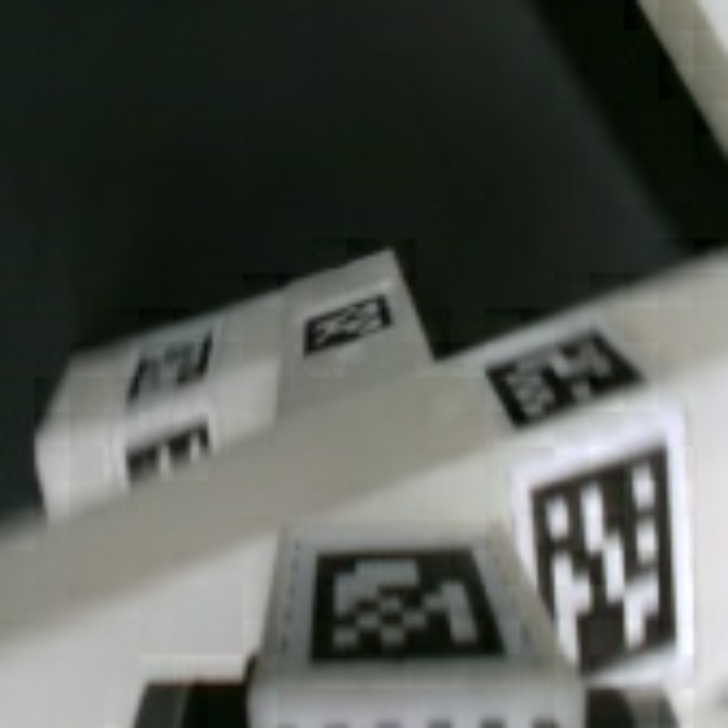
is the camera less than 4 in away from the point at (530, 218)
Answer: no
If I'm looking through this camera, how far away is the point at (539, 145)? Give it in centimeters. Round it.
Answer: Roughly 19 cm from the viewpoint.
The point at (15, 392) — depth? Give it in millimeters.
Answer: Roughly 192 mm.
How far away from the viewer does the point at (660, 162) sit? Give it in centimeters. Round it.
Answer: Its depth is about 19 cm.
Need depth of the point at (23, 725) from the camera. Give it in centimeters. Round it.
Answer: Depth: 10 cm.
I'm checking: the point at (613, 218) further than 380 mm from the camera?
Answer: no
